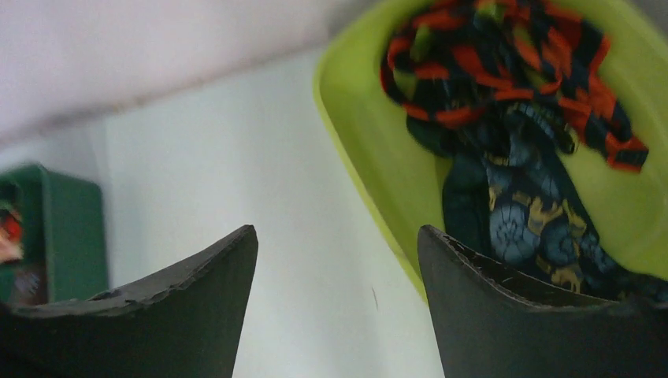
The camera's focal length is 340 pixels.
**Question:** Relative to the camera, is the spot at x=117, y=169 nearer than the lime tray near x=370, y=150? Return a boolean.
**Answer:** false

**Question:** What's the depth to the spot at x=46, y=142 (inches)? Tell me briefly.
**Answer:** Relative to the camera, the spot at x=46, y=142 sits at a depth of 20 in.

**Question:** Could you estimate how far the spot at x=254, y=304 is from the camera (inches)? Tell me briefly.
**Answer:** Measured from the camera, the spot at x=254, y=304 is 16 in away.

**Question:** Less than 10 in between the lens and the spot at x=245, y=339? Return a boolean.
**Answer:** false

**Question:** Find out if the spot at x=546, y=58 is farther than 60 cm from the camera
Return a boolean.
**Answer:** false

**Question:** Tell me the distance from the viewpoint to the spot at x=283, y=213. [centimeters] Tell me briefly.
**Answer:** The estimated depth of the spot at x=283, y=213 from the camera is 42 cm.

